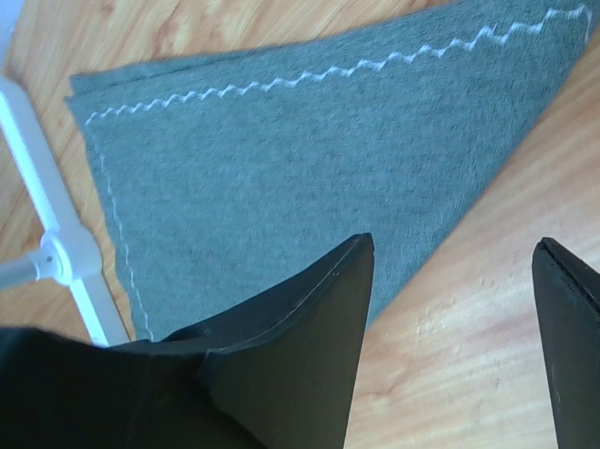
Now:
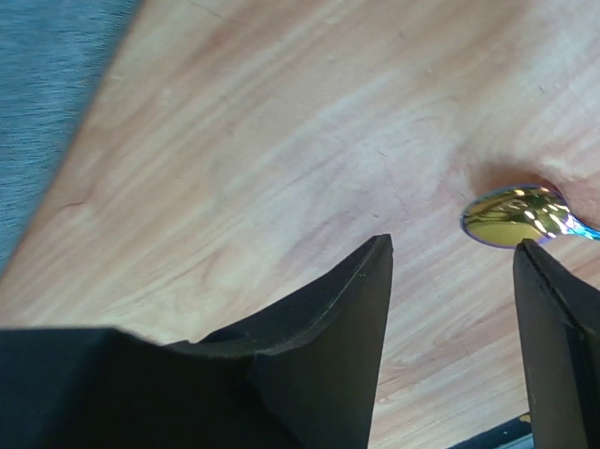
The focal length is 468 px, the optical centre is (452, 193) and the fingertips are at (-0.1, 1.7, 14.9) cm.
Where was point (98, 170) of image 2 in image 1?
[400, 378]
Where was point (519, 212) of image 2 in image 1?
out of view
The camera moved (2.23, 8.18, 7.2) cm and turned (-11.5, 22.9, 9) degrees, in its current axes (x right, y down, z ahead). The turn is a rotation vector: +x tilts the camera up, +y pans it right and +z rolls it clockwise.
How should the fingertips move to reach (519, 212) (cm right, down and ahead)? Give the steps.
In image 1: out of view, so can't triangulate
Depth by eye ~ 20.0 cm
Right of the camera = (x - centre x) * depth / focal length = (519 - 452) * 20.0 / 468 = 2.9 cm
Down from the camera = (y - centre y) * depth / focal length = (212 - 193) * 20.0 / 468 = 0.8 cm
From the fingertips = (right, down, depth) - fingertips = (2.9, 0.8, 20.0) - (-0.1, 1.7, 14.9) = (3.0, -0.9, 5.1) cm
Would closing now pinch that exact spot? no
